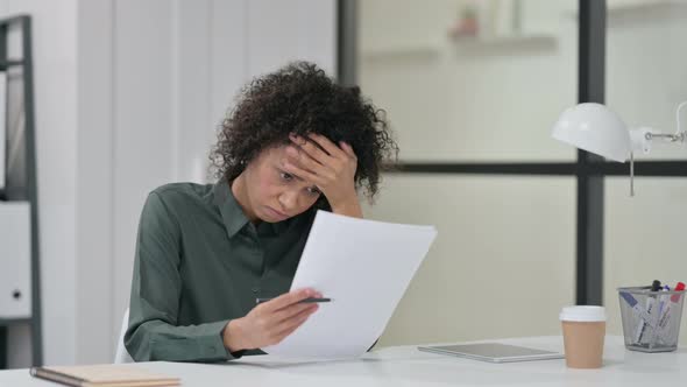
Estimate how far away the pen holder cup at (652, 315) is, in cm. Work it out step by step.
Edges: (617, 293), (686, 293)
Actual size across the view ≈ 14.5 cm
Size in pixels = 686 − 617 = 69 px
Focal length ≈ 1100 px
Depth = focal length × actual size / size in pixels = 1100 × 14.5 / 69 = 231.2 cm
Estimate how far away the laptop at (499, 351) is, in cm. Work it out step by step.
Edges: (426, 352), (560, 353)
Actual size across the view ≈ 26.0 cm
Size in pixels = √((560 − 426)² + (353 − 352)²) = 134 px
Depth = focal length × actual size / size in pixels = 1100 × 26.0 / 134 = 213.4 cm
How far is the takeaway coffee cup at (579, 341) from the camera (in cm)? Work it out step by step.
Edges: (582, 305), (582, 369)
Actual size across the view ≈ 11.6 cm
Size in pixels = 369 − 305 = 64 px
Depth = focal length × actual size / size in pixels = 1100 × 11.6 / 64 = 199.4 cm
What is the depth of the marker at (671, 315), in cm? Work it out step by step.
Edges: (681, 282), (671, 347)
Actual size across the view ≈ 13.8 cm
Size in pixels = √((681 − 671)² + (347 − 282)²) = 66 px
Depth = focal length × actual size / size in pixels = 1100 × 13.8 / 66 = 230.0 cm
